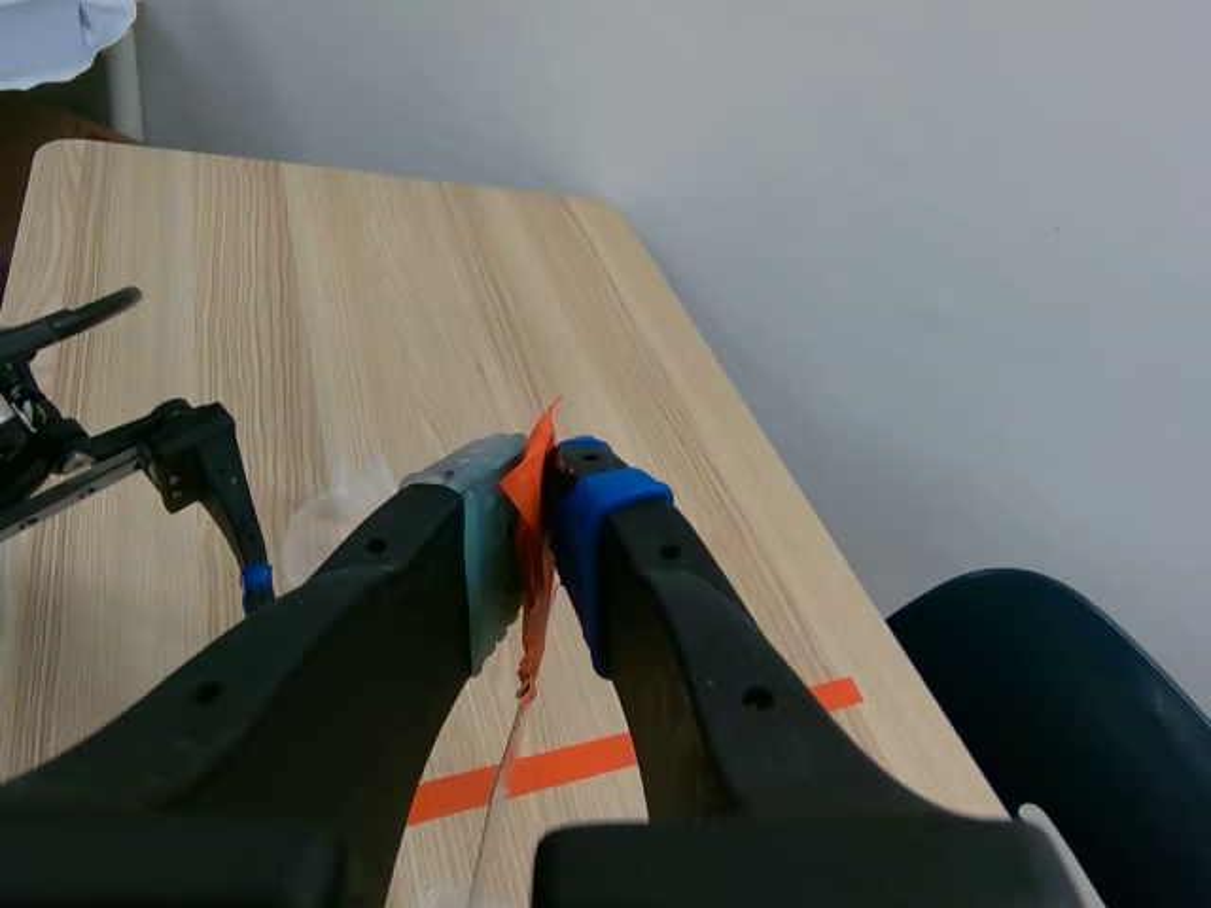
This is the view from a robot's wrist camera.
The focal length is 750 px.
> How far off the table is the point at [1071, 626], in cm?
6.2
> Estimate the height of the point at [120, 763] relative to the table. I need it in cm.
36.0
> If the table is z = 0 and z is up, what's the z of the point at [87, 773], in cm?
35.9
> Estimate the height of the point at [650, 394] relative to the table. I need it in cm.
0.0
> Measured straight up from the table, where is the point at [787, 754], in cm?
37.2
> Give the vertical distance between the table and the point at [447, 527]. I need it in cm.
34.5
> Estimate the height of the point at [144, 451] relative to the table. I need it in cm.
18.6
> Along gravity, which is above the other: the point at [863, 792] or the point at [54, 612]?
point at [863, 792]
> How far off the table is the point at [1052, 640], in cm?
4.9
